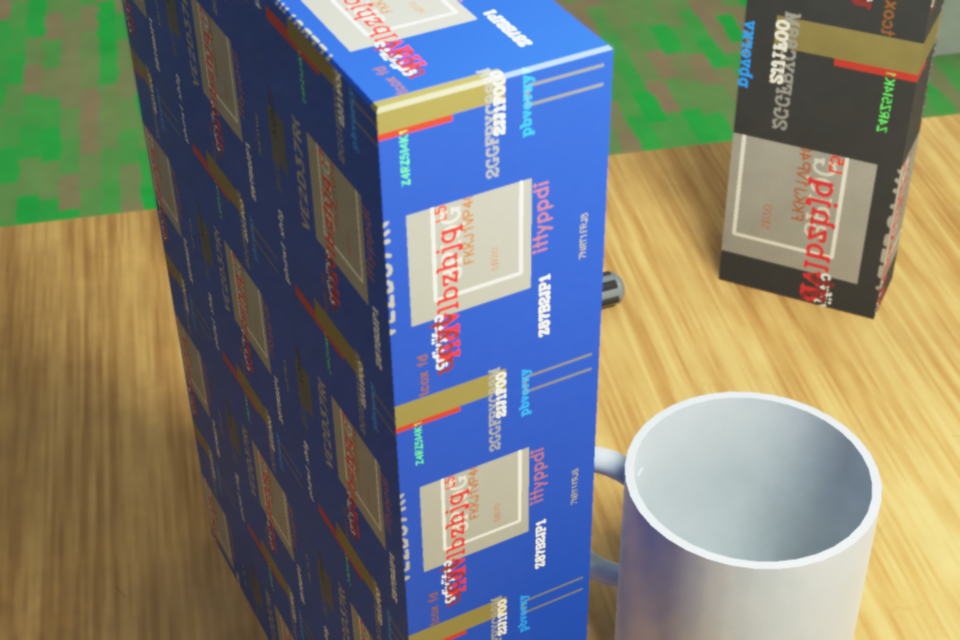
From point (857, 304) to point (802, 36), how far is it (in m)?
0.146

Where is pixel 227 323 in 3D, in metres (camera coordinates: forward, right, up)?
(0.523, -0.084, -0.001)

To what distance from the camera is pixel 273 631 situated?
2.014 ft

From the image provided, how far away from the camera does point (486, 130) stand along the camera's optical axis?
34.9 centimetres

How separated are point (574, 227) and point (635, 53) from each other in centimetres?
193.5

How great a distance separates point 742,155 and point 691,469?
0.212m

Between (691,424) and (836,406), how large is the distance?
0.166m

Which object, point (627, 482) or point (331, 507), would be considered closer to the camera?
point (331, 507)

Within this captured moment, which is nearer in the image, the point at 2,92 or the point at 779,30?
the point at 779,30

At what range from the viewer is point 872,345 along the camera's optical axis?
771 mm

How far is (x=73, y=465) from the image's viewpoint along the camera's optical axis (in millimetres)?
711

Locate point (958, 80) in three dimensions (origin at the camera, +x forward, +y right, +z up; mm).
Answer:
(2196, 669, 335)

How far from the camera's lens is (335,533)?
1.560 feet

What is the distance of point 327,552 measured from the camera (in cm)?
49.2

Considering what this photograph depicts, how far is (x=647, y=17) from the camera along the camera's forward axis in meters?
2.355

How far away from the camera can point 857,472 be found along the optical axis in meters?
0.572

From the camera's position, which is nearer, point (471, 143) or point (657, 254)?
point (471, 143)
